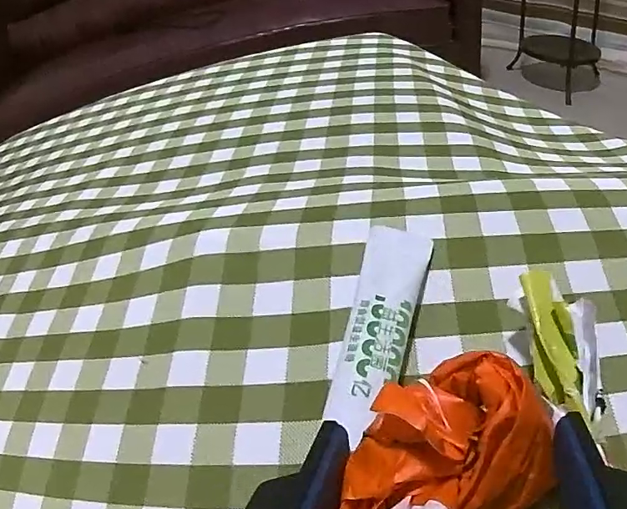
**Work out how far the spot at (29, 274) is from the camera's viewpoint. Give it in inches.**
9.6 inches

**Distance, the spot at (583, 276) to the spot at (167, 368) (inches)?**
6.2 inches

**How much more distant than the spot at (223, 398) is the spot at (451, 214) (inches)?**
1.6 inches

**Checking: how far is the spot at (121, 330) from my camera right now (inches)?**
7.8 inches

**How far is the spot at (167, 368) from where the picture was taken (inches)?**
7.1 inches

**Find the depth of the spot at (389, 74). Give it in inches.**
15.3 inches

